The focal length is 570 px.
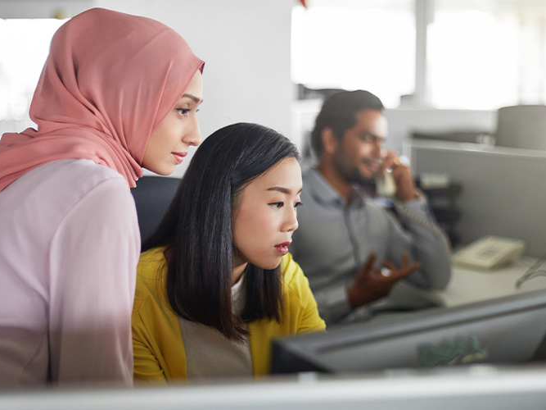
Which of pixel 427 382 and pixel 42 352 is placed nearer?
pixel 427 382

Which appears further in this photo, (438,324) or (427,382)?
(438,324)

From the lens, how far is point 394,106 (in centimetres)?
133

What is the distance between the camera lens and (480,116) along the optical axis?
2179 mm

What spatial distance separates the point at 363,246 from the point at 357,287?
118mm

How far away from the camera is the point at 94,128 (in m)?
0.64

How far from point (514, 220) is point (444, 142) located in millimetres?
611

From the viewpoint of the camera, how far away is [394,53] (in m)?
1.40

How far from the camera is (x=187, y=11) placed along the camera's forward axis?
819 millimetres

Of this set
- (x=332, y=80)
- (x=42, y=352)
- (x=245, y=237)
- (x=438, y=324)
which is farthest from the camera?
(x=332, y=80)

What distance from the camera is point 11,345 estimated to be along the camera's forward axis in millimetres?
601

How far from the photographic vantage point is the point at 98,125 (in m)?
0.64

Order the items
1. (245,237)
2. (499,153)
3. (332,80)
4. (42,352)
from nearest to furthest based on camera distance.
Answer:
1. (42,352)
2. (245,237)
3. (499,153)
4. (332,80)

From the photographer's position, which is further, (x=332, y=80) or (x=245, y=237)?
(x=332, y=80)

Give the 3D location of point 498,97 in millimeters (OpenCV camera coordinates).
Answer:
(622, -297, 1562)

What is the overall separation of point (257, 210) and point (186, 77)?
0.18m

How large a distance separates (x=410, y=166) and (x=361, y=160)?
34.6 inches

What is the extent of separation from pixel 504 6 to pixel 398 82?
45 centimetres

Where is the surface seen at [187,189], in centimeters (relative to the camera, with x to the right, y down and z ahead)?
(-11, -2, 74)

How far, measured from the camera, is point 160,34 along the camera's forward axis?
69cm

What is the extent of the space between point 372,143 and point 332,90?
0.17 m

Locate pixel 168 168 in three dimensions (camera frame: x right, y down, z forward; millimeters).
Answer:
(-131, -46, 716)

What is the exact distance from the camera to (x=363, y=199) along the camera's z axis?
1.49m
